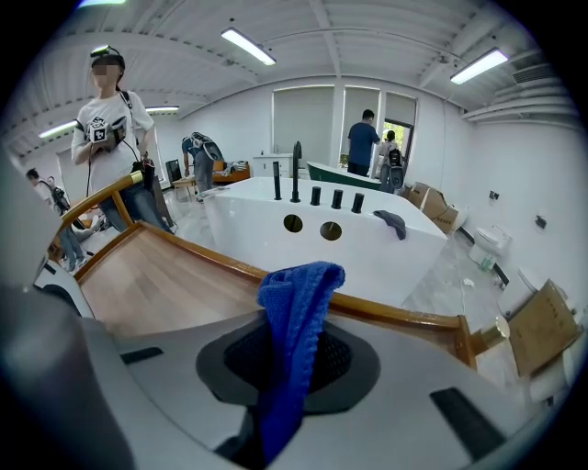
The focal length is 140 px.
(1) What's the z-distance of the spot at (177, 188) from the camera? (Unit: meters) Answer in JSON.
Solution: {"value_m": 2.778}
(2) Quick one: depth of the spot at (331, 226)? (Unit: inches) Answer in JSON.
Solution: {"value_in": 26.9}
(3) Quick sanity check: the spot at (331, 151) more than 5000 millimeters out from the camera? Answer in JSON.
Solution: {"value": false}
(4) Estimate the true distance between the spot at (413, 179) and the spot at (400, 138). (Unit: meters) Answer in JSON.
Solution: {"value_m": 0.997}
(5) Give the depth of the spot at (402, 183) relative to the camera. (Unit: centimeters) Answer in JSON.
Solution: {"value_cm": 212.5}
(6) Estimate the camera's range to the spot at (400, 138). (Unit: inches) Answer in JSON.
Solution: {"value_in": 87.8}
